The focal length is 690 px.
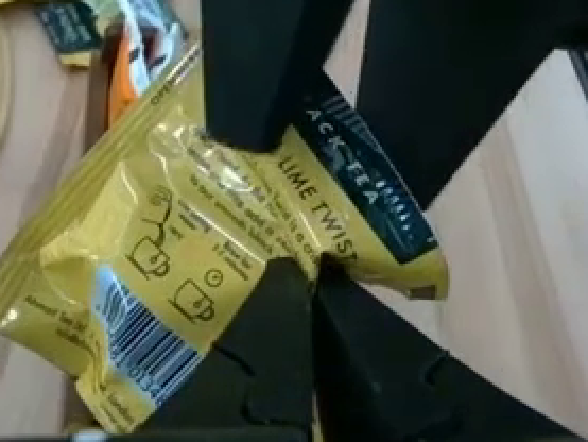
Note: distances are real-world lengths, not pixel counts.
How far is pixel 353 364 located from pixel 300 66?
0.124 ft

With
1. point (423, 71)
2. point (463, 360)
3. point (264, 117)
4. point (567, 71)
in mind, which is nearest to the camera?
point (264, 117)

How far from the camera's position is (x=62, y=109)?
327mm

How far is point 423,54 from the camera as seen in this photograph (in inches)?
5.15

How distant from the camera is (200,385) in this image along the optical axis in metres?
0.068

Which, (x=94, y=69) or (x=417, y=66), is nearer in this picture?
(x=417, y=66)

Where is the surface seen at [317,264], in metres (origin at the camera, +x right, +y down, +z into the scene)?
(0.003, 0.006, 0.102)

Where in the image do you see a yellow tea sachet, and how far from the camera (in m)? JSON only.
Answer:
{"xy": [183, 247], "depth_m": 0.109}

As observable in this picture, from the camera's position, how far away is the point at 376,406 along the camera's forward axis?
0.070m

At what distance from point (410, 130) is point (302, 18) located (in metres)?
0.045

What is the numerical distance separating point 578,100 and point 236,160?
0.421 meters

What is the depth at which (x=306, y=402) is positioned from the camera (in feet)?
0.219

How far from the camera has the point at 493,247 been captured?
364 mm

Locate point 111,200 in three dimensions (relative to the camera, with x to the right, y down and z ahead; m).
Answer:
(-0.030, -0.003, 0.113)

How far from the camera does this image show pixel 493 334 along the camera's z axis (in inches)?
12.95

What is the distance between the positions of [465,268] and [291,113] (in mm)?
274

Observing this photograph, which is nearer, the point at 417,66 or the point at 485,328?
the point at 417,66

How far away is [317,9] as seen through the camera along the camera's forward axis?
87 millimetres
